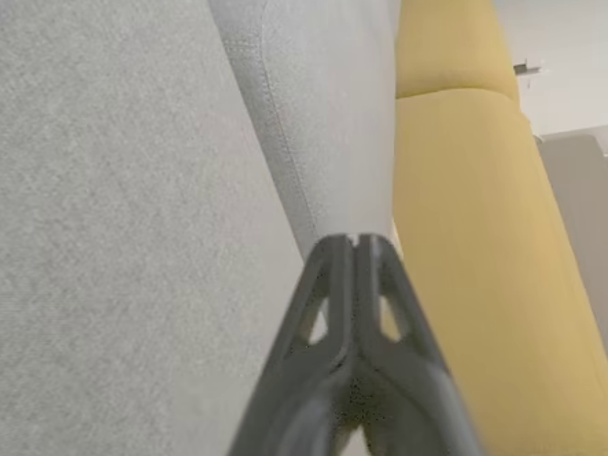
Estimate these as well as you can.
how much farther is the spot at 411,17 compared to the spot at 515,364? 1.27 metres
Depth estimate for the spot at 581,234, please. 1.62 metres
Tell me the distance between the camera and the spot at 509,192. 1.31 metres
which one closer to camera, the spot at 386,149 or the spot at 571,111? the spot at 386,149
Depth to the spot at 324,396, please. 0.07 metres
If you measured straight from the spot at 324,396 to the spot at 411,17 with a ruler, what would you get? 2.30 metres
